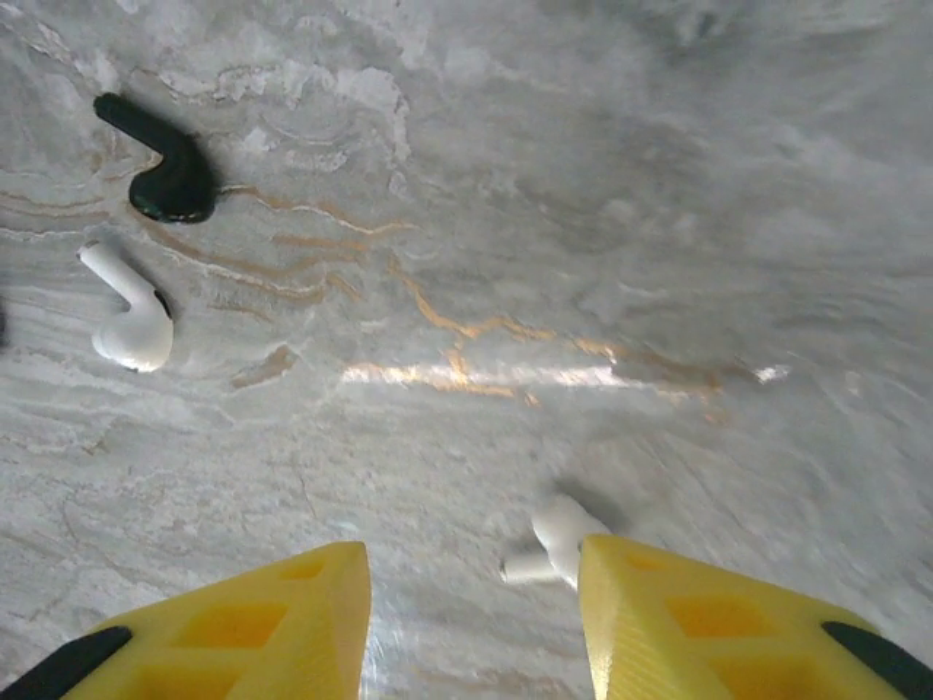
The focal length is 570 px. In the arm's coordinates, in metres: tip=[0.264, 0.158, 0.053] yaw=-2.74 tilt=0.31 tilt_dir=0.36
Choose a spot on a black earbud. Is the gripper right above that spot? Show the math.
Black earbud: pixel (177, 193)
Spot straight below the gripper: (529, 431)
Offset right in the picture ≈ -0.071 m
Offset up in the picture ≈ 0.052 m
Picture right, in the arm's axes = (cos(yaw), sin(yaw)) = (cos(-2.74), sin(-2.74)) = (-0.920, -0.391)
Picture up, in the arm's axes = (-sin(yaw), cos(yaw)) = (0.391, -0.920)
Move = offset right × picture right + offset up × picture up = -0.071 × (-0.920, -0.391) + 0.052 × (0.391, -0.920) = (0.086, -0.020) m
Goal = tip + move = (0.264, 0.158) + (0.086, -0.020) = (0.350, 0.138) m
Distance to move = √(0.086² + (-0.020)²) = 0.088 m
Lined up (within 0.02 m)? 0.088 ≥ 0.02, so no
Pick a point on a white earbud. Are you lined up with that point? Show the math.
White earbud: pixel (134, 339)
Spot straight below the gripper: (529, 431)
Offset right in the picture ≈ -0.092 m
Offset up in the picture ≈ 0.018 m
Picture right, in the arm's axes = (cos(yaw), sin(yaw)) = (cos(-2.74), sin(-2.74)) = (-0.920, -0.391)
Picture up, in the arm's axes = (-sin(yaw), cos(yaw)) = (0.391, -0.920)
Move = offset right × picture right + offset up × picture up = -0.092 × (-0.920, -0.391) + 0.018 × (0.391, -0.920) = (0.092, 0.019) m
Goal = tip + move = (0.264, 0.158) + (0.092, 0.019) = (0.356, 0.177) m
Distance to move = √(0.092² + 0.019²) = 0.094 m
Lined up (within 0.02 m)? 0.094 ≥ 0.02, so no
